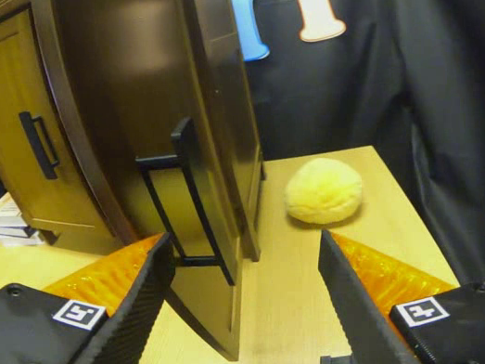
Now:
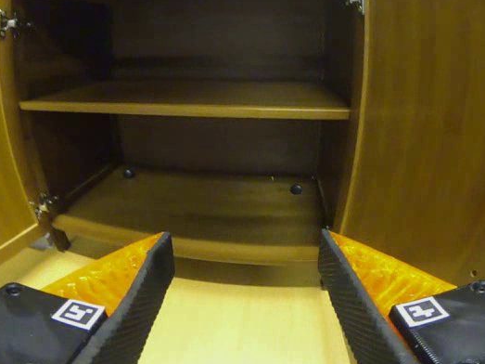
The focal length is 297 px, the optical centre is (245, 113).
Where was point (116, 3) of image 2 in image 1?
hidden
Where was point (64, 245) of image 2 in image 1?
[54, 244]
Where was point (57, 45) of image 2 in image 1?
hidden
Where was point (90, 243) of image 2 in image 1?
[71, 233]
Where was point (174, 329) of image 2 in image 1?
hidden
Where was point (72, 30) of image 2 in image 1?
hidden
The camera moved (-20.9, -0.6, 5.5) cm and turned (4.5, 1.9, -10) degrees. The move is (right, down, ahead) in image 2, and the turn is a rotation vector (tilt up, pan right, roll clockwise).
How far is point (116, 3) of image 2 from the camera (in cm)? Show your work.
Match in image 1: hidden, so can't triangulate
Estimated depth: about 70.0 cm
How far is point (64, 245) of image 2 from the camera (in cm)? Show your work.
Match in image 1: (54, 244)
Lens distortion: too large to triangulate
Estimated depth: about 52.7 cm
